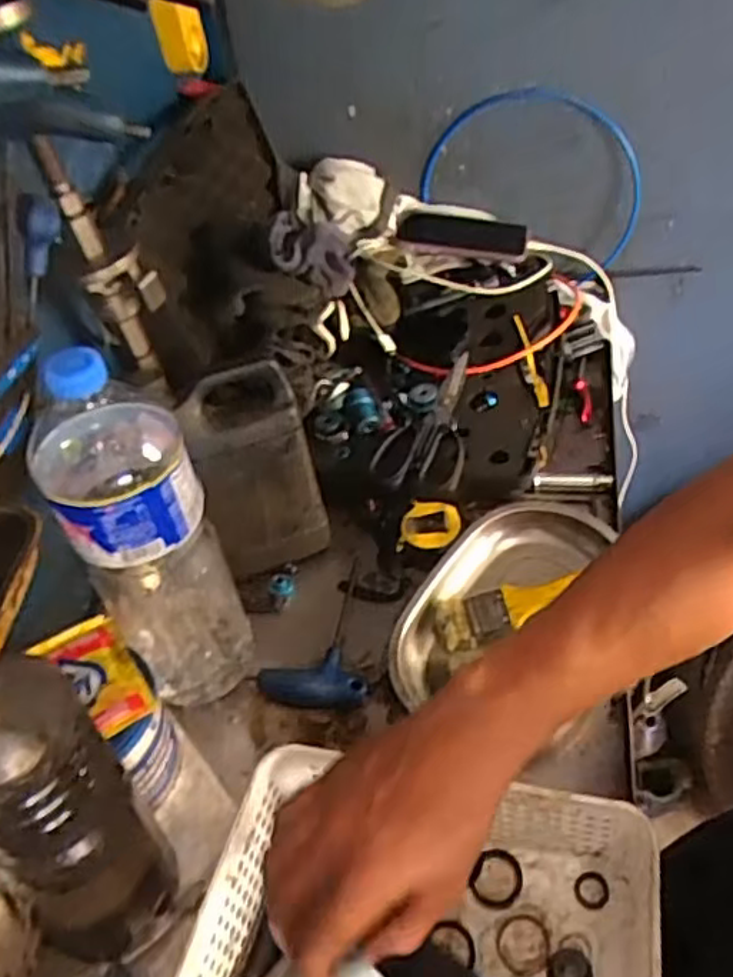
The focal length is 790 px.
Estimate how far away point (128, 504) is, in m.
0.501
